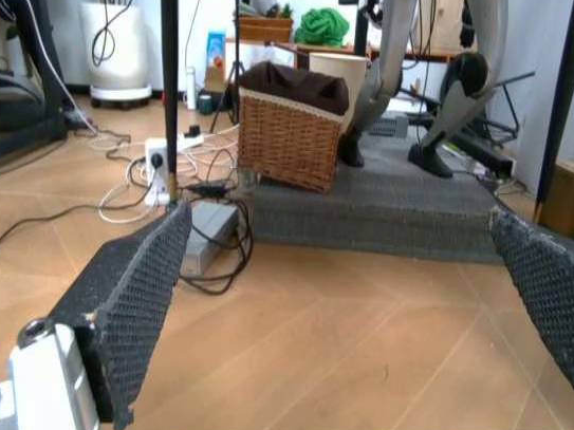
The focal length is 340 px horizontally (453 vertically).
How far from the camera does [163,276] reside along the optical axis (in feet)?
0.322

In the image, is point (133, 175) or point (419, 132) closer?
point (133, 175)

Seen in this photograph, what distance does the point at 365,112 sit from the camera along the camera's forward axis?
1.132 meters

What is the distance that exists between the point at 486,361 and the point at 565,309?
715 mm

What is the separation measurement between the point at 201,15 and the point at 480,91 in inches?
83.29

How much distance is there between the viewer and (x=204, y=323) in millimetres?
757

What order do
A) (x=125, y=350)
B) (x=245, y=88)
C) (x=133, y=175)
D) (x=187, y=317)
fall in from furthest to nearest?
(x=133, y=175)
(x=245, y=88)
(x=187, y=317)
(x=125, y=350)

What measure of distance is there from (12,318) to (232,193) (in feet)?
2.325

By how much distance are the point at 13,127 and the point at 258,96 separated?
145.8cm

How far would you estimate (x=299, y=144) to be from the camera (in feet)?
3.288

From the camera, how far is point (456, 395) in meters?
0.621

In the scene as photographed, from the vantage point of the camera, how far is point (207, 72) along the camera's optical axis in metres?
2.403

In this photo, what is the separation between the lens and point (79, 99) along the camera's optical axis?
2.518 m

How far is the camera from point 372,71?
106.7 centimetres

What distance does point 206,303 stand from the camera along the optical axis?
0.808 metres

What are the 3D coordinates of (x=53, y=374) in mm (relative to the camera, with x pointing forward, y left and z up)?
(61, 40, -21)

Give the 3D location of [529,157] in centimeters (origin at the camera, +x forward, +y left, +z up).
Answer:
(152.8, -112.7, 20.0)

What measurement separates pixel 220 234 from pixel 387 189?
52.6cm

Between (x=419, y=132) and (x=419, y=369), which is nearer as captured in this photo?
(x=419, y=369)

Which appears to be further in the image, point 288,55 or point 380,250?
point 288,55

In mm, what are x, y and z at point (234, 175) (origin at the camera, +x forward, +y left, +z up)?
(1437, 217, 124)

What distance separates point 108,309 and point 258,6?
7.951 feet

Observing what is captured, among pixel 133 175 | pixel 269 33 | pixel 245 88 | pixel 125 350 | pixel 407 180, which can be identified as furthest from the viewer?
pixel 269 33
